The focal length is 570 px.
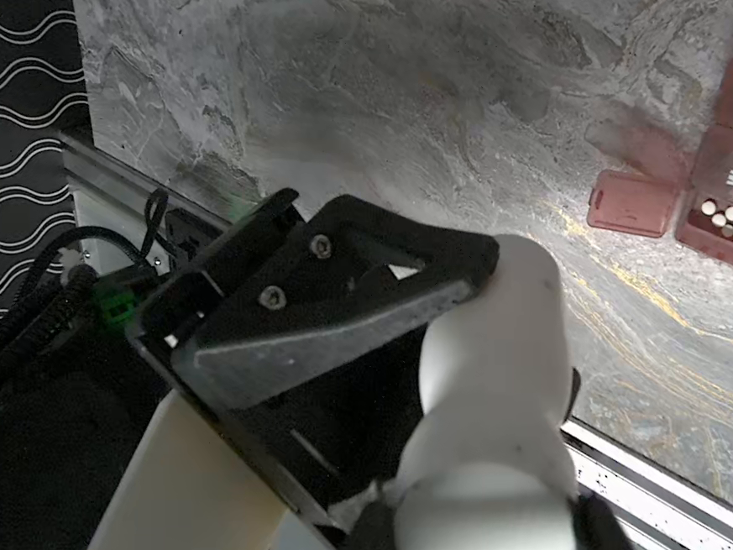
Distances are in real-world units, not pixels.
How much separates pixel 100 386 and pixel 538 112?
0.743 ft

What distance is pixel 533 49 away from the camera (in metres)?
0.277

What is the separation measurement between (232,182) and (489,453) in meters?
0.449

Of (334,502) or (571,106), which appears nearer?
(334,502)

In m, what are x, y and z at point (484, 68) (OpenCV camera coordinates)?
(0.066, -0.109, 0.302)

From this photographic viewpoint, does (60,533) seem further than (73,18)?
No

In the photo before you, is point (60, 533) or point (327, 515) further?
point (60, 533)

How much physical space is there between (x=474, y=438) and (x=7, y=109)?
0.693m

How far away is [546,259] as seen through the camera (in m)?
0.136

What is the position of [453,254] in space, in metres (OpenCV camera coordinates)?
(0.021, -0.005, 0.131)

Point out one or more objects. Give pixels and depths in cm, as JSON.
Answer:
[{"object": "end lid", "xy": [632, 201], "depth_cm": 23.6}]

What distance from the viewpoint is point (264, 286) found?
0.536 ft

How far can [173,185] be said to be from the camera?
1.883ft

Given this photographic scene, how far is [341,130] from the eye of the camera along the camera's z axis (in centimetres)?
39.6

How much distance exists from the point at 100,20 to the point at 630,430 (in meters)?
0.555

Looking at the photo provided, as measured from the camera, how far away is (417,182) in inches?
14.42

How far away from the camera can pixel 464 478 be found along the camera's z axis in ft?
0.296

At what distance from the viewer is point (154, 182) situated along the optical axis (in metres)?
0.592
